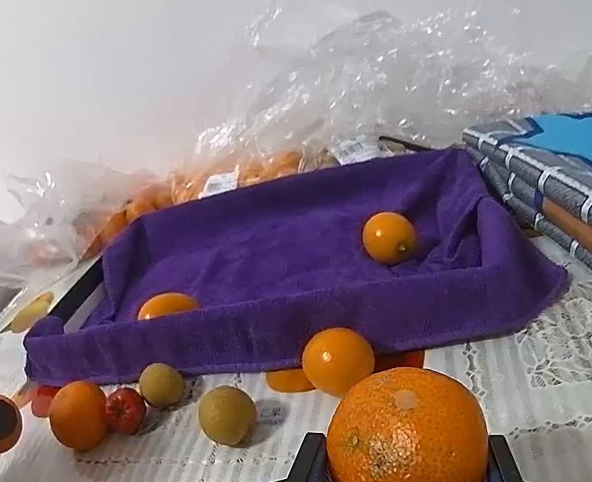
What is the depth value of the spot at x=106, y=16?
~558 mm
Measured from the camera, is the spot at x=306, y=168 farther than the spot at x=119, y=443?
Yes
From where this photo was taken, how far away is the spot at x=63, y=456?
~228 mm
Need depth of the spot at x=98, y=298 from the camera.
~379 mm
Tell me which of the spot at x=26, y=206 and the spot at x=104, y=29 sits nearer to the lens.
The spot at x=26, y=206
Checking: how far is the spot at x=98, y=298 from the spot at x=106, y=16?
~421 mm
